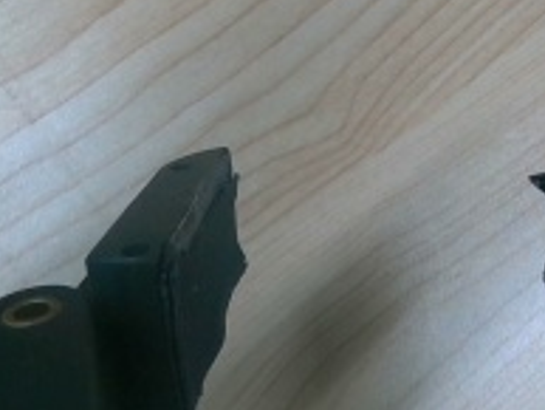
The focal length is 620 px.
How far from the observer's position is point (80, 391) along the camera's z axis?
6.5 centimetres

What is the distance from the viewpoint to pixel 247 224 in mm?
147

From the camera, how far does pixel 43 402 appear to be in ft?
0.21

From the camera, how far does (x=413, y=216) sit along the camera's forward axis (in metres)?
0.15

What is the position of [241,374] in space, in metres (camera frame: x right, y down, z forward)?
(-0.006, 0.038, 0.140)

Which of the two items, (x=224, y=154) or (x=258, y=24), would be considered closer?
(x=224, y=154)

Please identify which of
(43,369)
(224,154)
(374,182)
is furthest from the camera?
(374,182)

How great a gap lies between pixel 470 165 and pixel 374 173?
2.5 centimetres

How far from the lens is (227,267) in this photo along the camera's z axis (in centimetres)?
10.4

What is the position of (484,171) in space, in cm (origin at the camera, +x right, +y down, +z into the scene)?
(5.4, -0.9, 15.0)

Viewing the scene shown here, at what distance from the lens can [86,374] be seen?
0.07 meters

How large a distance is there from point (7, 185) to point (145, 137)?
0.03 meters

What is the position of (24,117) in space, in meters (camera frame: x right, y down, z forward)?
(-0.057, -0.020, 0.153)

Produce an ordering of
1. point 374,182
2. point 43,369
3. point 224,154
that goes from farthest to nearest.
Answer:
point 374,182, point 224,154, point 43,369

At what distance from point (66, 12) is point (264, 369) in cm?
9.9

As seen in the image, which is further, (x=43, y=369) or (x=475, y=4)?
(x=475, y=4)

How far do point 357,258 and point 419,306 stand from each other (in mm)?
19

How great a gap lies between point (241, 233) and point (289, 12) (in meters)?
0.06

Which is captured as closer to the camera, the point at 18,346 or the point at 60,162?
the point at 18,346

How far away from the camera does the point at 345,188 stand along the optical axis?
149 millimetres

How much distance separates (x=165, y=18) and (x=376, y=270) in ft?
0.27

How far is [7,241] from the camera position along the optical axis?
0.15 metres

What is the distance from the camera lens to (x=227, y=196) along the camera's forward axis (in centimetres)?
10.4
